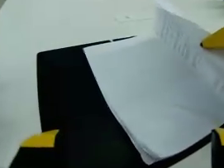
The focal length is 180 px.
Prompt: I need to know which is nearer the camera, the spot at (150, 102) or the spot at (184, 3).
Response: spot at (150, 102)

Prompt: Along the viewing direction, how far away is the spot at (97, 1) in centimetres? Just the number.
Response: 67.6

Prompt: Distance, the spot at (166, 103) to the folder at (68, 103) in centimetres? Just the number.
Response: 16.1

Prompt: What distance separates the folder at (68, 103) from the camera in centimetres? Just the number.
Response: 28.2

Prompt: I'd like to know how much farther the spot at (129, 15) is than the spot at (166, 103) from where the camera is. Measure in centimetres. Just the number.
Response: 28.8

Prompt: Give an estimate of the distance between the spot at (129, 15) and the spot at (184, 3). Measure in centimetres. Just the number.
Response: 37.9

